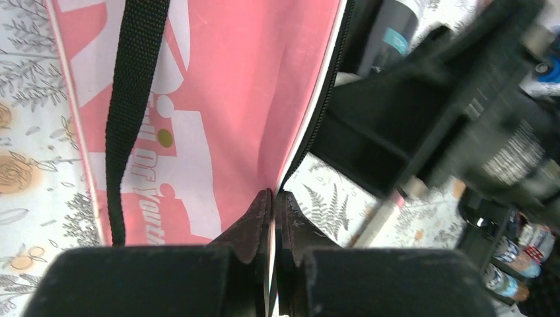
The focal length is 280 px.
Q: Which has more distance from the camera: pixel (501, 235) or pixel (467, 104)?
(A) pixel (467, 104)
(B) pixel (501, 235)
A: B
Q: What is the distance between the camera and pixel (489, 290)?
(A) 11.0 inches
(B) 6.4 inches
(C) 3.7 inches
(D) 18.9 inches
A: D
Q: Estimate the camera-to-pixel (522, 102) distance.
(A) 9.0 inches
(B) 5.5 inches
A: B
